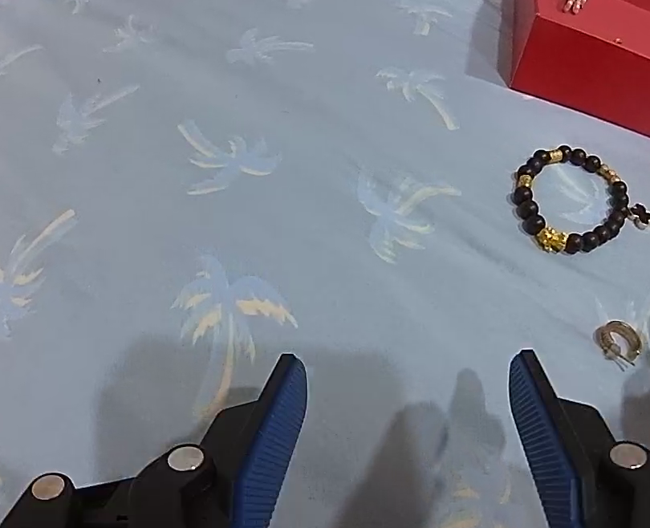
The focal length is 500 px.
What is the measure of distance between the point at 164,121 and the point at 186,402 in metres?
0.130

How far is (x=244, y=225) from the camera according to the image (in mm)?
181

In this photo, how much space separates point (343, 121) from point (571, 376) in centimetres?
14.7

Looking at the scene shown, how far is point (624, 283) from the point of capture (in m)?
0.175

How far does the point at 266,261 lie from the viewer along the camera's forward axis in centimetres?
17.3

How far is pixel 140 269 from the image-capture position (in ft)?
0.550

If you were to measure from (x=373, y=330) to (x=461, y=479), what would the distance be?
56mm

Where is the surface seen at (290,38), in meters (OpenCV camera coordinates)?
(-0.023, -0.127, 0.261)

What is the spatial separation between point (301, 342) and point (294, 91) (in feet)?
0.433

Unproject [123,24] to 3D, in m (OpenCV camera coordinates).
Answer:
(-0.132, -0.145, 0.266)

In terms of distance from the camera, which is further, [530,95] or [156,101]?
[530,95]

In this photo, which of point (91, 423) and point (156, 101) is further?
point (156, 101)

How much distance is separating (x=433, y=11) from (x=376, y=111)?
0.425 ft

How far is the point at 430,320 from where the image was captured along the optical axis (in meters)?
0.163

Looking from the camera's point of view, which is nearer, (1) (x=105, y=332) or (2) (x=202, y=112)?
(1) (x=105, y=332)

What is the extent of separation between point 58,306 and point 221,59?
155mm

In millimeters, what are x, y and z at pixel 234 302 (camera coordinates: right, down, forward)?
(-30, 13, 163)

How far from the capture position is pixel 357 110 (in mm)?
225

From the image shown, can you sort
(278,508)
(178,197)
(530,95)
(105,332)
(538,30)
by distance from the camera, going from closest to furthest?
(278,508), (105,332), (178,197), (538,30), (530,95)

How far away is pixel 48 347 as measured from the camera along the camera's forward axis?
0.485ft

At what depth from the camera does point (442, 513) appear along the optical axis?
0.126m

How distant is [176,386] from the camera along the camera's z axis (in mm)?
145

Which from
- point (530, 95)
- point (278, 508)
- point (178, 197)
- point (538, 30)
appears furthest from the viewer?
point (530, 95)
